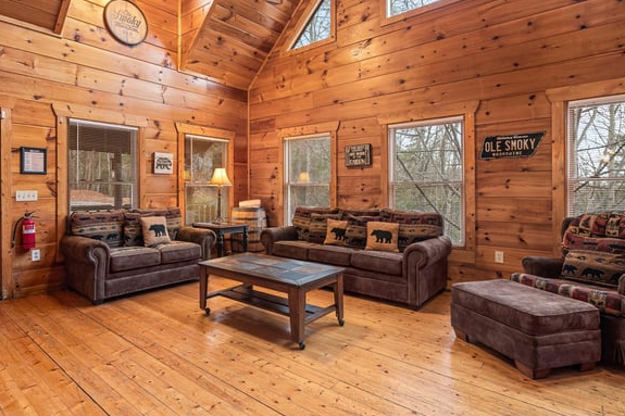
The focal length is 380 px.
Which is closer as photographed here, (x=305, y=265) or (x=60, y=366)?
(x=60, y=366)

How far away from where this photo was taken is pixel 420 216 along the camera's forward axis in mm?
4348

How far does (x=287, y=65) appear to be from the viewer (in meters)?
5.75

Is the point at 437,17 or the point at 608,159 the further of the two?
the point at 437,17

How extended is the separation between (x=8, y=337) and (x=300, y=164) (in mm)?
4053

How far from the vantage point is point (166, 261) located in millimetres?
4148

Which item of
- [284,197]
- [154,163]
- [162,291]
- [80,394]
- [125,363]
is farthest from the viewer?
[284,197]

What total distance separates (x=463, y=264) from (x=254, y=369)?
2843mm

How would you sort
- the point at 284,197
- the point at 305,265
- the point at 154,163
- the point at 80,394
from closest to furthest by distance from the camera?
the point at 80,394 < the point at 305,265 < the point at 154,163 < the point at 284,197

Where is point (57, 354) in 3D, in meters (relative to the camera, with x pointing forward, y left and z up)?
(2.52, 1.77, -1.02)

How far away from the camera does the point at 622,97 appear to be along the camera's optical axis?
12.0ft

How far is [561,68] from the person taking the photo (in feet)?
12.7

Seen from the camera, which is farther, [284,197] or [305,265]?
[284,197]

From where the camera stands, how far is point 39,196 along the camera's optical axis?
3861 millimetres

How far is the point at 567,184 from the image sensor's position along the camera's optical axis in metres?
3.90

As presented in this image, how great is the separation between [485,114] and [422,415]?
324 centimetres

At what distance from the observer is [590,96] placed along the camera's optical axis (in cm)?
373

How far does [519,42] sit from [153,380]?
14.5ft

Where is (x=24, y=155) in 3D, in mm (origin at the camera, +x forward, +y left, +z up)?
(3695, 3037, 548)

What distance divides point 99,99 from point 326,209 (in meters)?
3.12

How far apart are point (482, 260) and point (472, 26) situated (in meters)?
2.51

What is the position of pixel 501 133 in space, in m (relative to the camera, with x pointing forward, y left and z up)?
(4.19, -1.91, 0.78)

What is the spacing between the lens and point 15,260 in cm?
372
